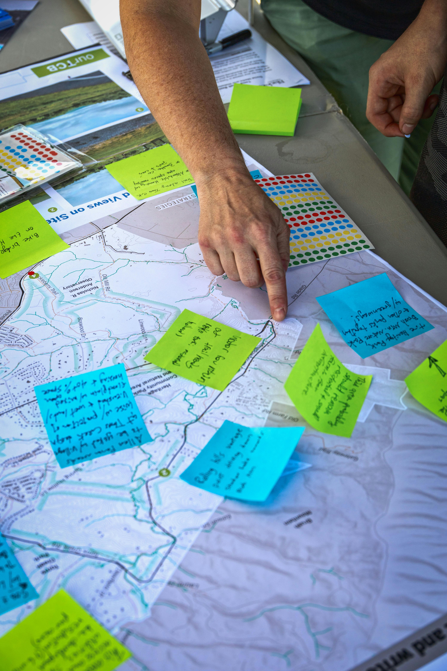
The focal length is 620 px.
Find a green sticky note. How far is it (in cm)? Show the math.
Pixel: (326, 388)
Opposite edges: (307, 341), (348, 437)
Apparent span = √((348 - 307)² + (437 - 341)²) = 104 px
Actual span ≈ 8.8 cm
Depth = focal length · actual span / apparent span = 620 · 8.8 / 104 = 52.5 cm
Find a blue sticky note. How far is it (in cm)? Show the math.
Pixel: (243, 460)
Opposite edges: (184, 480), (303, 429)
Apparent span = √((303 - 184)² + (480 - 429)²) = 129 px
Actual span ≈ 10.2 cm
Depth = focal length · actual span / apparent span = 620 · 10.2 / 129 = 49.0 cm
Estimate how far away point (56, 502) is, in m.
0.476
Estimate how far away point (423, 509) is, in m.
0.468
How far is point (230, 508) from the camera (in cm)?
47.0
